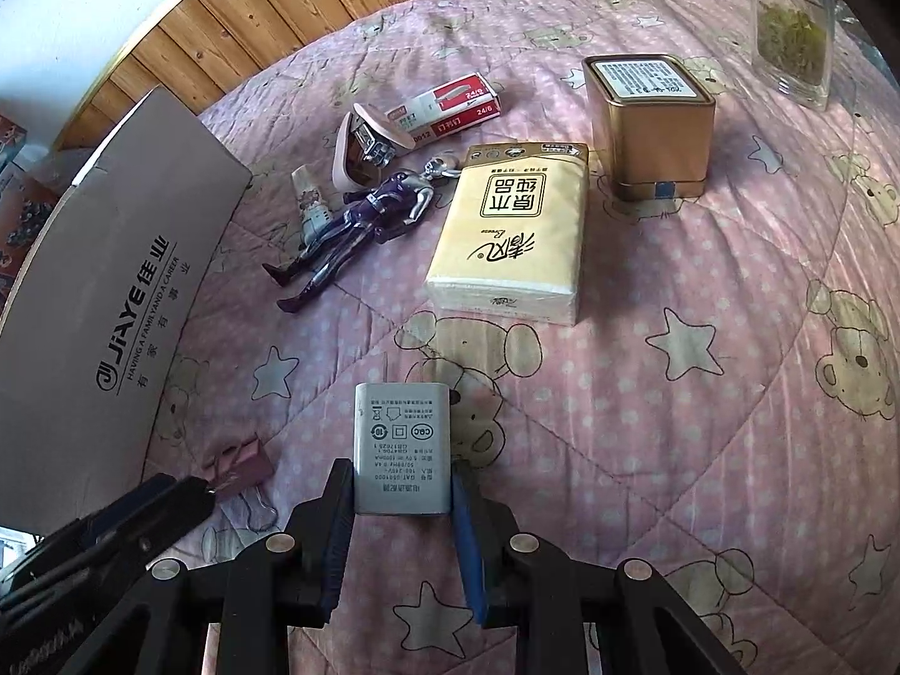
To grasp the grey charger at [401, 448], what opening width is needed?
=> 2.9 centimetres
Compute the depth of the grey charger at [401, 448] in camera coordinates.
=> 11.4 centimetres
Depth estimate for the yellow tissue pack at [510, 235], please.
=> 11.9 centimetres
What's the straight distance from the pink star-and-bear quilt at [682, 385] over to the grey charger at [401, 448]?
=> 9.5 centimetres
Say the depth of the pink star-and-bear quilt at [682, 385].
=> 10.1 centimetres
